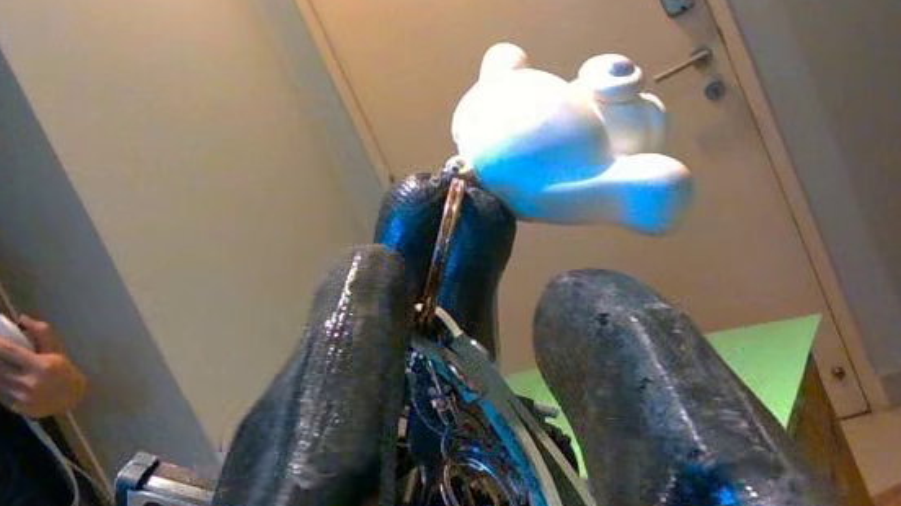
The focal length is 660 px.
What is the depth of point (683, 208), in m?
0.12
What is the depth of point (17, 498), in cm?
83.1
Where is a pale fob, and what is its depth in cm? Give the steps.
Position in the image: (563, 147)
Edges: (452, 124), (660, 147)
Size in pixels = sqrt((660 - 452)^2 + (147 - 124)^2) = 209 px
Real size: about 4.3 cm
Distance = focal length * real size / size in pixels = 660 * 4.3 / 209 = 13.6 cm
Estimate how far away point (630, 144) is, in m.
0.13
